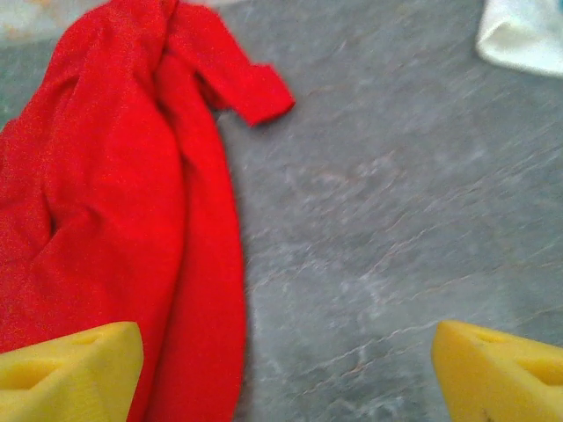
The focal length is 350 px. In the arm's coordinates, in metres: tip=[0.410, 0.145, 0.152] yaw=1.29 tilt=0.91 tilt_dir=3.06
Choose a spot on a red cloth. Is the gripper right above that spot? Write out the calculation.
Red cloth: pixel (120, 223)
Spot straight below the gripper: (337, 352)
Gap right in the image ≈ -0.145 m
Gap up in the image ≈ 0.083 m
Image right, in the arm's axes = (cos(yaw), sin(yaw)) = (cos(1.29), sin(1.29)) = (0.277, 0.961)
Image up, in the arm's axes = (-sin(yaw), cos(yaw)) = (-0.961, 0.277)
Move = gap right × image right + gap up × image up = -0.145 × (0.277, 0.961) + 0.083 × (-0.961, 0.277) = (-0.120, -0.116) m
Target = tip + move = (0.410, 0.145) + (-0.120, -0.116) = (0.290, 0.029) m
Distance to move = √((-0.120)² + (-0.116)²) = 0.167 m
Lined up (within 0.02 m)? 0.167 ≥ 0.02, so no
